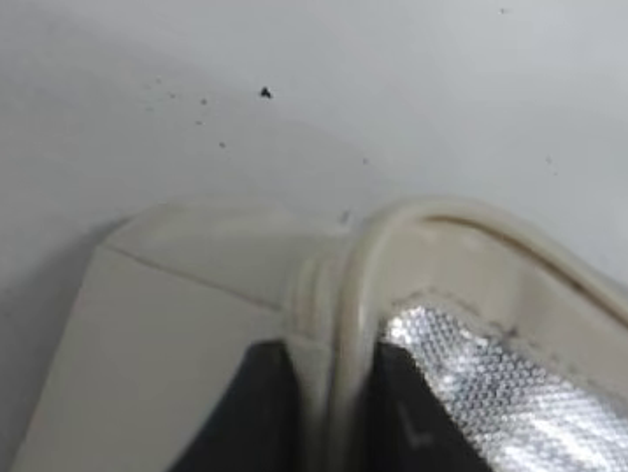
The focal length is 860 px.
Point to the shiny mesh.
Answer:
(588,457)

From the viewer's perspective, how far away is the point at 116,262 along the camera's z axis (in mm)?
242

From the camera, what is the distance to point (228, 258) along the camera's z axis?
23.9 centimetres

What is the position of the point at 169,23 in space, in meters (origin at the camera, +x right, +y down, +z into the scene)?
(-0.043, -0.063, 0.252)

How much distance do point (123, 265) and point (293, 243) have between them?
5.0cm

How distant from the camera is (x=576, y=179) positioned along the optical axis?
11.97 inches

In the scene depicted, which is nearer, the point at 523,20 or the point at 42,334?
the point at 42,334

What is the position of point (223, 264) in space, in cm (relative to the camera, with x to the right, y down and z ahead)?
(-2.5, 0.8, 23.5)

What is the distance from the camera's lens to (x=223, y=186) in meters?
0.26

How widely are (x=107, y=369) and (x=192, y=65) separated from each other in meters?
0.09

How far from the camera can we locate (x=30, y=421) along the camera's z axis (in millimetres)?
236

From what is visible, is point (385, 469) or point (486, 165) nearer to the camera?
point (385, 469)

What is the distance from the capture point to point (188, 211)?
0.25 meters

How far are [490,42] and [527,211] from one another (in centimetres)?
5.9

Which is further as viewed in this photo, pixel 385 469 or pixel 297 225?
pixel 297 225

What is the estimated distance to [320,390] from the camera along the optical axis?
0.11m

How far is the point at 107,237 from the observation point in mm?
243

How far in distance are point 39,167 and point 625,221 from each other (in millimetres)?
201
